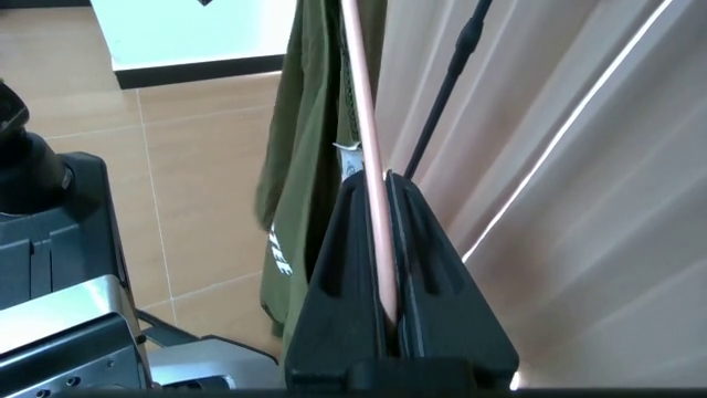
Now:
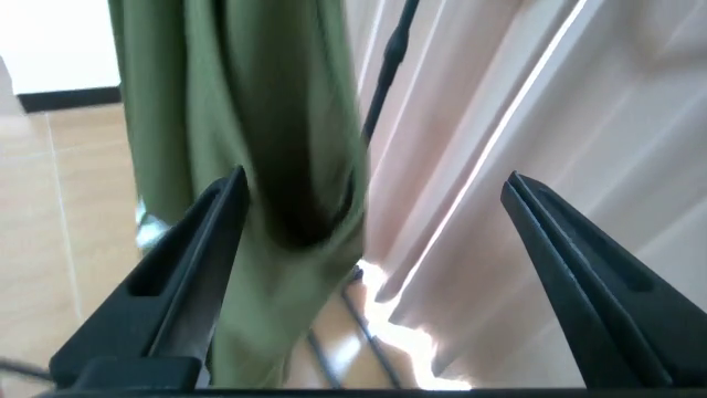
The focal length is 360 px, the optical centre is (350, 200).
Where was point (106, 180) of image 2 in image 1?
[186, 152]
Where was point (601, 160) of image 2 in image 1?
[680, 156]
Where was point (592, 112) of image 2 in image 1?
[676, 106]
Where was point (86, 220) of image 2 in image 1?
[170, 187]
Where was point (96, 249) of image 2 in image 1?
[179, 213]
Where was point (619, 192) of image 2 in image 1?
[698, 190]
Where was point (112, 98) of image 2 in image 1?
[193, 77]
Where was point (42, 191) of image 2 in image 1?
[135, 160]
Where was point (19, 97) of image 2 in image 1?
[116, 74]
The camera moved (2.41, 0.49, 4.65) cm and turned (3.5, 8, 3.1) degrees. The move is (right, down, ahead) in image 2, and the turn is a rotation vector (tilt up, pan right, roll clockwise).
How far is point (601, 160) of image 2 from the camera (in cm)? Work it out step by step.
In image 1: (680, 156)
Lens distortion: too large to triangulate
Depth ≈ 50.5 cm
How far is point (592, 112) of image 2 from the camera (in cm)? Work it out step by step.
In image 1: (676, 106)
Lens distortion: small
Corrected for the turn = (676, 106) rotated by (-3.5, -8, -3.1) degrees = (587, 123)
Disparity in y = 123 - 112 = 11 px
Pixels from centre = 123 - 200 = -77 px
Depth = (focal length · move down - pixels from centre · move ahead) / disparity = (360 · 0.49 - (-77) · 4.65) / 11 = (176.4 - (-358.05)) / 11 = 534.45 / 11 = 48.6 cm
